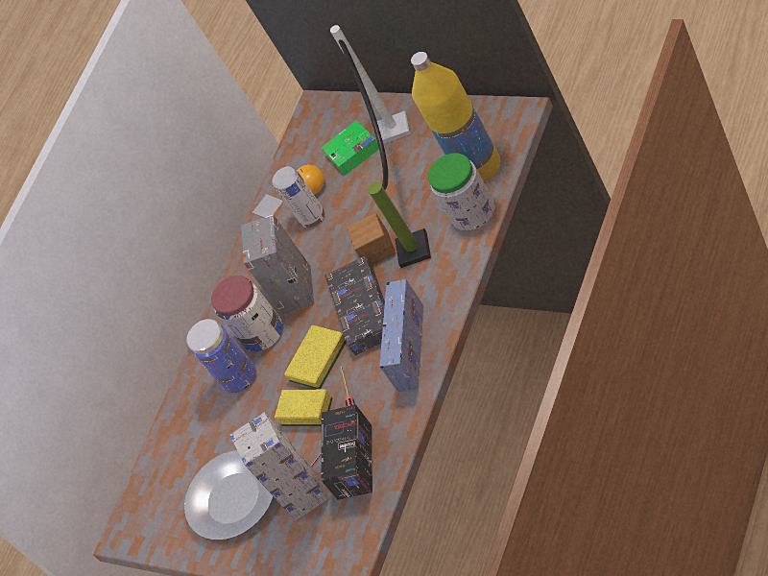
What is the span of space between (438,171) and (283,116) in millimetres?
1697

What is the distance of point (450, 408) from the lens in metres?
3.993

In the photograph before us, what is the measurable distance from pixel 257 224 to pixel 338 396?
0.352 meters

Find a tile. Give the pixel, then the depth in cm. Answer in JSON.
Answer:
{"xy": [268, 205], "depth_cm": 342.2}

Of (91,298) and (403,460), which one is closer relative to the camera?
(403,460)

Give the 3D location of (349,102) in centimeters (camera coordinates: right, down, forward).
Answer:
(-6.9, -37.4, 350.2)

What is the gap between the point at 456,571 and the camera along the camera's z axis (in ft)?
12.285

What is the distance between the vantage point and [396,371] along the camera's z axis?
2.986 metres

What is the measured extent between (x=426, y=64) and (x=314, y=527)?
823 millimetres

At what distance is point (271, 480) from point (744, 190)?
1.122 meters

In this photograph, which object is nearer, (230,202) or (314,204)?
(314,204)

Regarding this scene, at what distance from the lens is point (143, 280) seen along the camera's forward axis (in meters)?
3.437

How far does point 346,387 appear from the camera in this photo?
121.31 inches

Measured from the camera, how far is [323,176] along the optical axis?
337.6 centimetres

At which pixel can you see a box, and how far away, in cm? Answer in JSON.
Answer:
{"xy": [347, 452], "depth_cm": 292.0}

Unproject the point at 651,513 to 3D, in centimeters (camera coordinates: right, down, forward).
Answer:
(46.9, 39.5, 305.3)

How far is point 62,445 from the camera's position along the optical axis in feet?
10.712

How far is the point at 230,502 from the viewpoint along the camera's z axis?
3.042 meters
